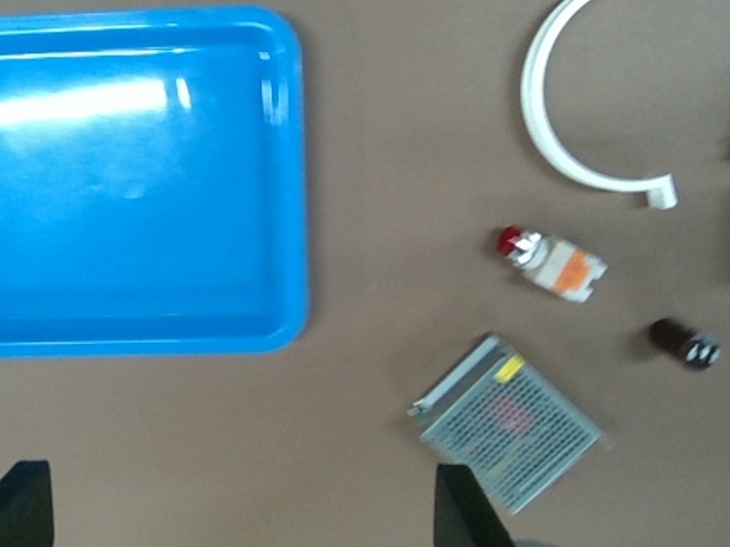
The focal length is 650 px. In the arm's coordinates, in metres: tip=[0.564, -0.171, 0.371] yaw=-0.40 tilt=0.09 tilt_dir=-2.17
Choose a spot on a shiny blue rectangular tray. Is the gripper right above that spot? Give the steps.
Shiny blue rectangular tray: at (89, 175)
Spot straight below the gripper: (279, 251)
Offset right in the image ≈ -0.150 m
Offset up in the image ≈ 0.062 m
Image right, in the arm's axes = (cos(yaw), sin(yaw)) = (cos(-0.40), sin(-0.40)) = (0.921, -0.389)
Image up, in the arm's axes = (-sin(yaw), cos(yaw)) = (0.389, 0.921)
Move = offset right × image right + offset up × image up = -0.150 × (0.921, -0.389) + 0.062 × (0.389, 0.921) = (-0.114, 0.115) m
Target = tip + move = (0.564, -0.171) + (-0.114, 0.115) = (0.450, -0.056) m
Length of the move = √((-0.114)² + 0.115²) = 0.162 m
Lined up (within 0.02 m)? 0.162 ≥ 0.02, so no
